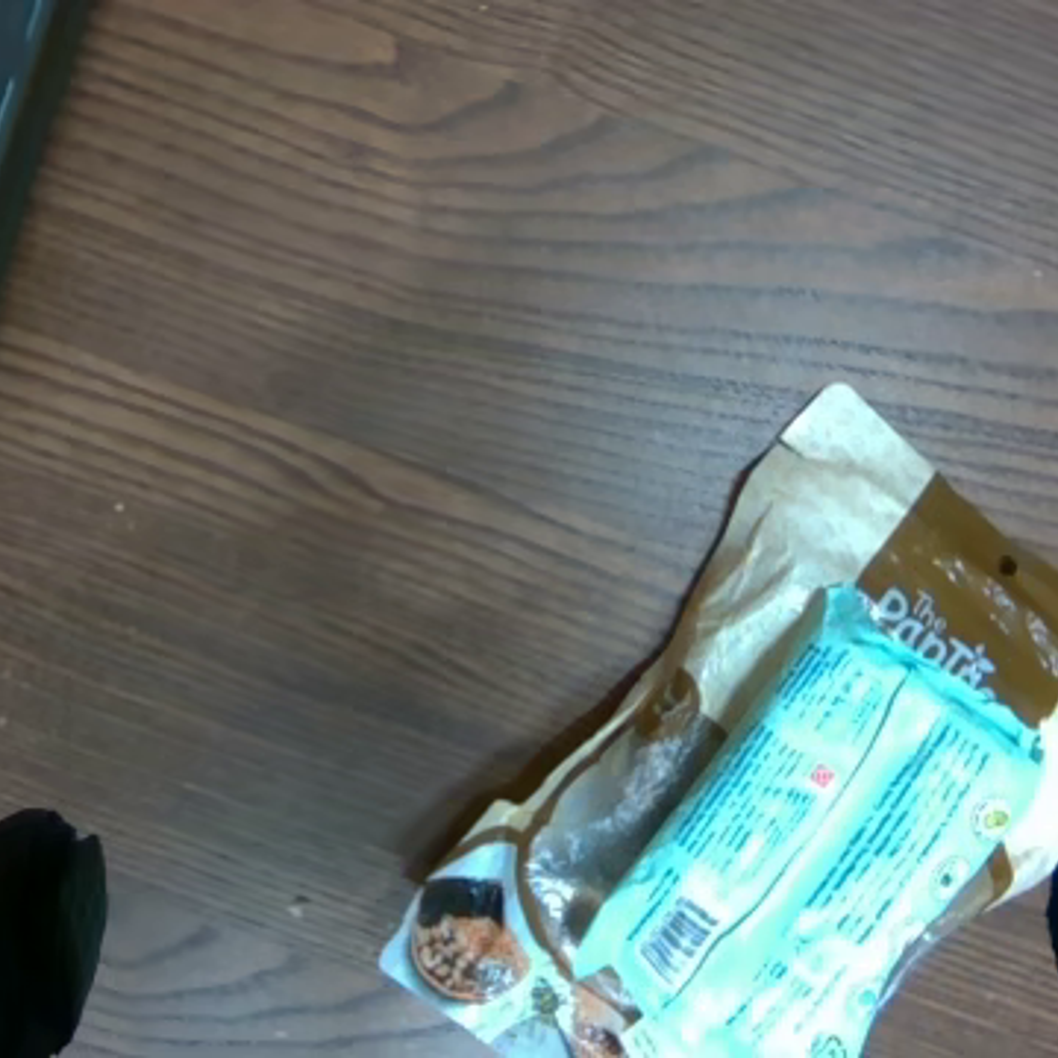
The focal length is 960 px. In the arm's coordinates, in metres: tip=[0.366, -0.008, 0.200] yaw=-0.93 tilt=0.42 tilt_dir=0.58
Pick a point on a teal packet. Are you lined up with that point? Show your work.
Teal packet: at (850, 809)
Going straight down, the gripper lands at: (522, 613)
Offset right in the picture ≈ 0.087 m
Offset up in the picture ≈ -0.045 m
Picture right, in the arm's axes = (cos(yaw), sin(yaw)) = (cos(-0.93), sin(-0.93)) = (0.598, -0.802)
Picture up, in the arm's axes = (-sin(yaw), cos(yaw)) = (0.802, 0.598)
Move = offset right · picture right + offset up · picture up = 0.087 · (0.598, -0.802) + (-0.045) · (0.802, 0.598) = (0.016, -0.097) m
Target = tip + move = (0.366, -0.008) + (0.016, -0.097) = (0.382, -0.105) m
Length of the move = √(0.016² + (-0.097)²) = 0.098 m
Lined up (within 0.02 m)? 0.098 ≥ 0.02, so no
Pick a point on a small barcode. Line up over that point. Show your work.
Small barcode: at (674, 944)
Going straight down, the gripper lands at: (522, 613)
Offset right in the picture ≈ 0.041 m
Offset up in the picture ≈ -0.083 m
Picture right, in the arm's axes = (cos(yaw), sin(yaw)) = (cos(-0.93), sin(-0.93)) = (0.598, -0.802)
Picture up, in the arm's axes = (-sin(yaw), cos(yaw)) = (0.802, 0.598)
Move = offset right · picture right + offset up · picture up = 0.041 · (0.598, -0.802) + (-0.083) · (0.802, 0.598) = (-0.042, -0.083) m
Target = tip + move = (0.366, -0.008) + (-0.042, -0.083) = (0.324, -0.091) m
Length of the move = √((-0.042)² + (-0.083)²) = 0.093 m
Lined up before moving (within 0.02 m)? 0.093 ≥ 0.02, so no
